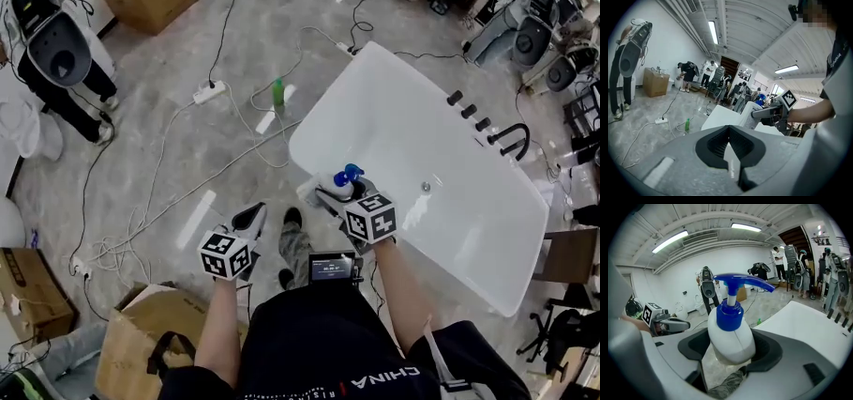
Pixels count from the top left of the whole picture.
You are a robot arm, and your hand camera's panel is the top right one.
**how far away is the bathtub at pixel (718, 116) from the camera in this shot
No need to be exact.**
0.7m or so.

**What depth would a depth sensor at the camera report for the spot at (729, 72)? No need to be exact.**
I'd say 4.2m.

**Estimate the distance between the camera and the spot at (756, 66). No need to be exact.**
I'd estimate 3.2m.

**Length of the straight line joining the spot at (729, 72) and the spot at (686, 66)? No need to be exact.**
About 3.0m, straight-line.

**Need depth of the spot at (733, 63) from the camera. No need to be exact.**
Estimated at 3.7m.

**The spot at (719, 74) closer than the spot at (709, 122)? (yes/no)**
No

